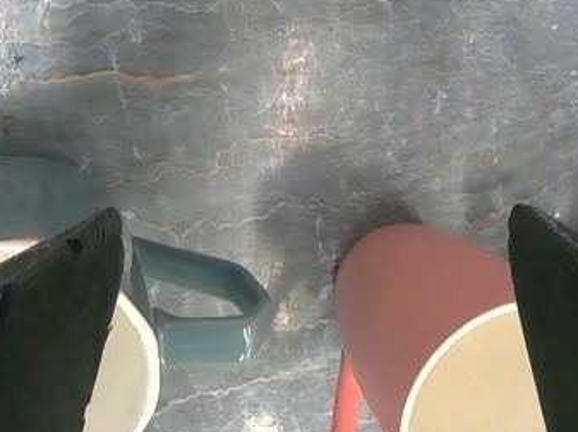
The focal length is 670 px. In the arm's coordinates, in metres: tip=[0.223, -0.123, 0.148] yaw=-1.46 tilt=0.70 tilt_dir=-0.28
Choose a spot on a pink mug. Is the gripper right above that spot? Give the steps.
Pink mug: at (436, 357)
Spot straight below the gripper: (212, 117)
Gap right in the image ≈ 0.052 m
Gap up in the image ≈ -0.062 m
Image right, in the arm's axes = (cos(yaw), sin(yaw)) = (cos(-1.46), sin(-1.46)) = (0.111, -0.994)
Image up, in the arm's axes = (-sin(yaw), cos(yaw)) = (0.994, 0.111)
Move = gap right × image right + gap up × image up = 0.052 × (0.111, -0.994) + (-0.062) × (0.994, 0.111) = (-0.056, -0.059) m
New position = tip + move = (0.223, -0.123) + (-0.056, -0.059) = (0.167, -0.182) m
Length of the move = √((-0.056)² + (-0.059)²) = 0.081 m
Lined up (within 0.02 m)? 0.081 ≥ 0.02, so no
